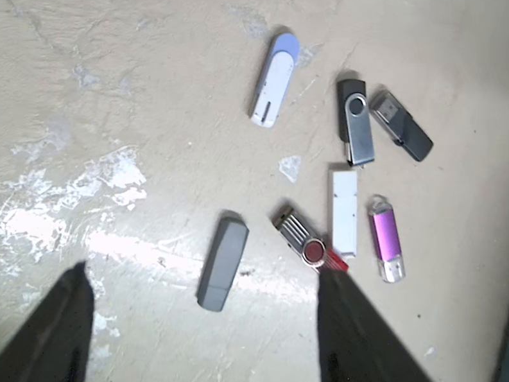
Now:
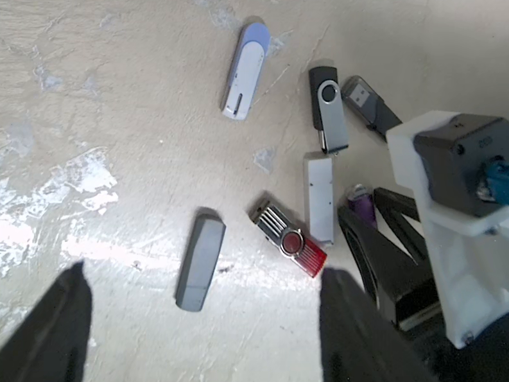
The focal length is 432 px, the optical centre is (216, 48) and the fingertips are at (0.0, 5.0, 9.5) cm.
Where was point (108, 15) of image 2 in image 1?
[145, 19]
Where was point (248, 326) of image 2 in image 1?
[266, 330]
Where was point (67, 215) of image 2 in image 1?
[98, 208]
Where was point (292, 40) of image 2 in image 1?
[322, 52]
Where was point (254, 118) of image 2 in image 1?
[281, 126]
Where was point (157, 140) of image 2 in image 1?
[186, 142]
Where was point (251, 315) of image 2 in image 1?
[271, 320]
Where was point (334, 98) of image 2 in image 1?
[362, 111]
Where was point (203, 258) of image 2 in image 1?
[226, 260]
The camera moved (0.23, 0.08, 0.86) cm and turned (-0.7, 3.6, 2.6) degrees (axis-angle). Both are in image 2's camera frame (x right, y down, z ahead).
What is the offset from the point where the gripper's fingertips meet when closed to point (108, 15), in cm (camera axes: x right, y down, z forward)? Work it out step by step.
In image 1: (145, 19)
Lens distortion: small
With the camera's turn undone = (145, 19) rotated by (0.7, -3.6, -2.6) degrees = (115, 17)
Parallax in x = 115 − 108 = 7 px, too small to triangulate
Depth ≈ 26.2 cm
Right of the camera = (x − centre x) × depth / focal length = (108 − 216) × 26.2 / 432 = -6.5 cm
Down from the camera = (y − centre y) × depth / focal length = (15 − 48) × 26.2 / 432 = -2.0 cm
From the fingertips = (right, down, depth) − fingertips = (-6.5, -2.0, 26.2) − (0.0, 5.0, 9.5) = (-6.5, -7.0, 16.7) cm
Between the fingers? no
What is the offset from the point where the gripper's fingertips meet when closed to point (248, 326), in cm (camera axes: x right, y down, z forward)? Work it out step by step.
In image 1: (266, 330)
Lens distortion: small
With the camera's turn undone = (266, 330) rotated by (0.7, -3.6, -2.6) degrees = (251, 319)
Parallax in y = 319 − 326 = -7 px, too small to triangulate
Depth ≈ 28.3 cm
Right of the camera ≈ 2.1 cm
Down from the camera ≈ 17.1 cm
From the fingertips = (right, down, depth) − fingertips = (2.1, 17.1, 28.3) − (0.0, 5.0, 9.5) = (2.1, 12.1, 18.8) cm
Between the fingers? no
